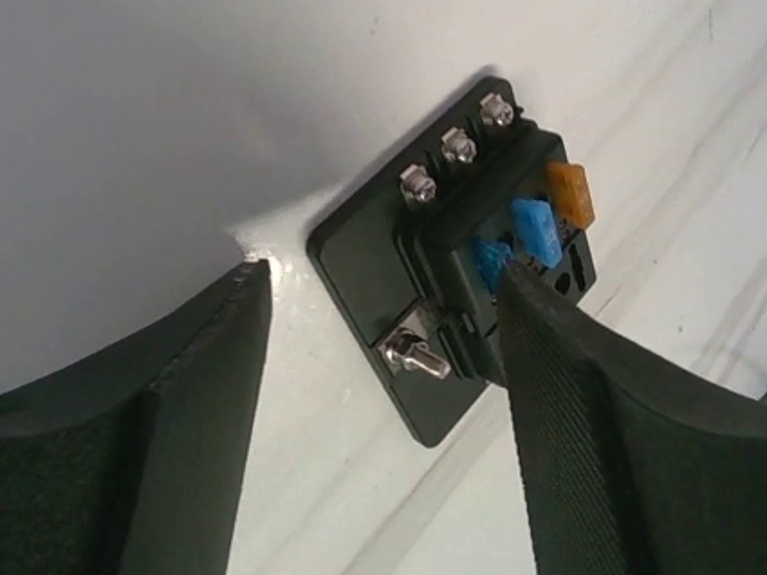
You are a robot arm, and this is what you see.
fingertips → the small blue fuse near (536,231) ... 49 millimetres
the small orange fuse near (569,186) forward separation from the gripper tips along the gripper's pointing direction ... 31 millimetres
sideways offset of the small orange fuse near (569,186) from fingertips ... 53 millimetres to the right
